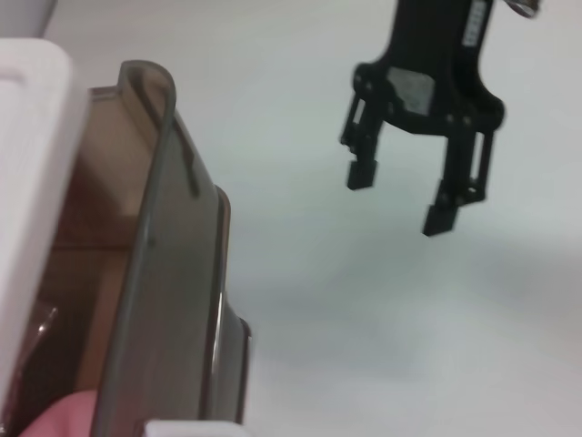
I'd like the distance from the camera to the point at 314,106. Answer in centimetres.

51.1cm

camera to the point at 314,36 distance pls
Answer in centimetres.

54.6cm

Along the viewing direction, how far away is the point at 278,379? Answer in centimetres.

39.8cm

